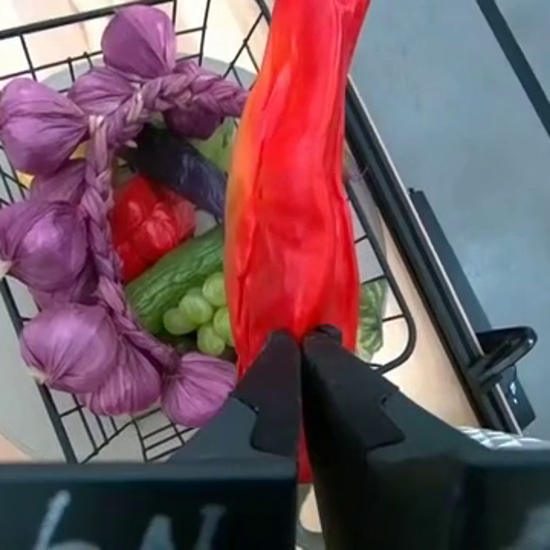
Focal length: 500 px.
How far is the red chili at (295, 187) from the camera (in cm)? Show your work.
Real size ~ 2.7 cm
Edge pixels: (228, 186), (344, 189)
Apparent size = sqrt((344 - 228)**2 + (189 - 186)**2) = 116 px
Distance from the camera = focal length * real size / apparent size = 500 * 2.7 / 116 = 11.6 cm
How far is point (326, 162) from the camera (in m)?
0.110
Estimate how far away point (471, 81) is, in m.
1.550
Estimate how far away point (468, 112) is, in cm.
152.2
